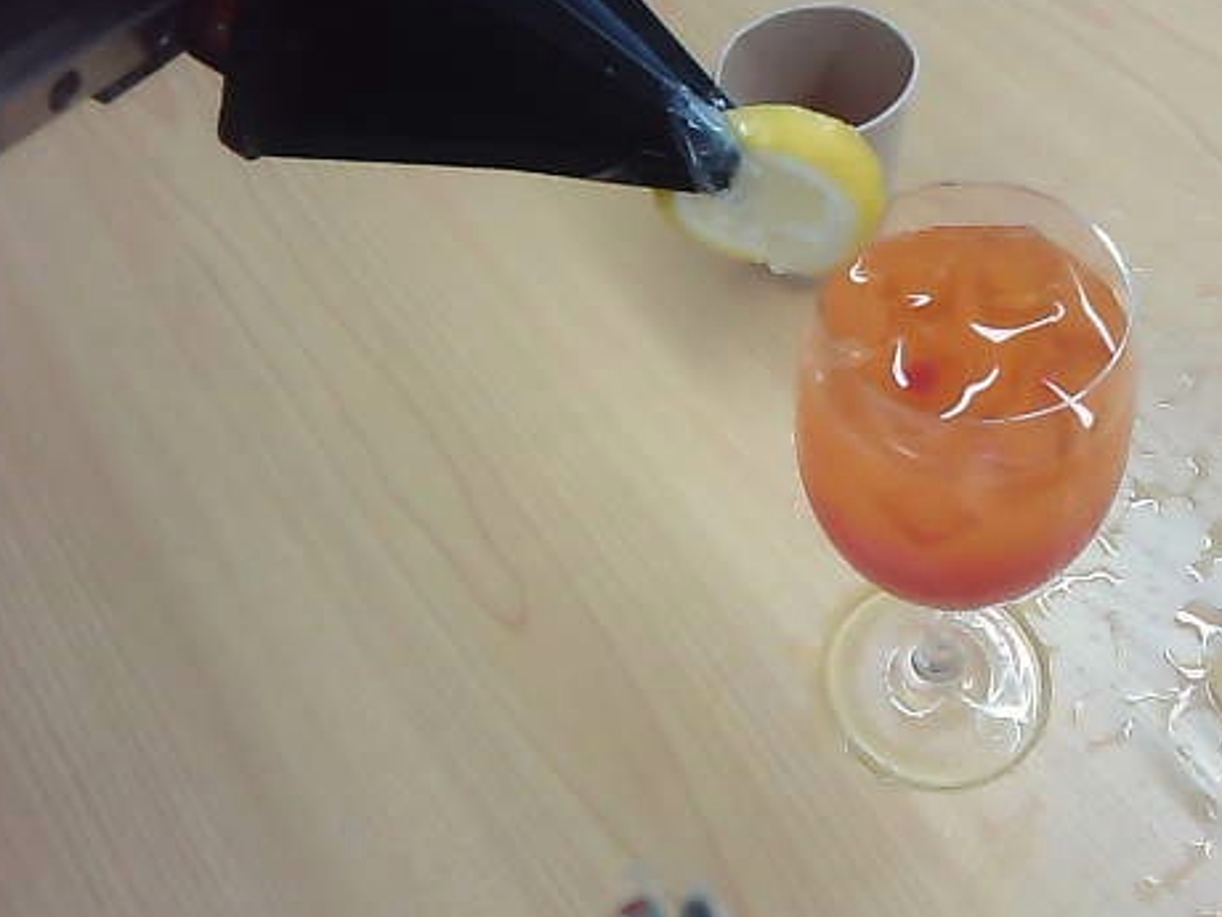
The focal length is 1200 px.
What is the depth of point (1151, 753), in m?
0.392
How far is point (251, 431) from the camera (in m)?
0.484
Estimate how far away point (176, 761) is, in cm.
41.1
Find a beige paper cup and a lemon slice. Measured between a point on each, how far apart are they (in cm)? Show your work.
Beige paper cup: pixel (832, 57), depth ≈ 47.6 cm
Lemon slice: pixel (803, 200), depth ≈ 22.1 cm
Offset in the image plane ≈ 11.0 cm
Depth offset = 47.6 - 22.1 = 25.5 cm
Distance = sqrt(offset in the image plane^2 + depth offset^2) = sqrt(11.0^2 + 25.5^2) = 27.8 cm
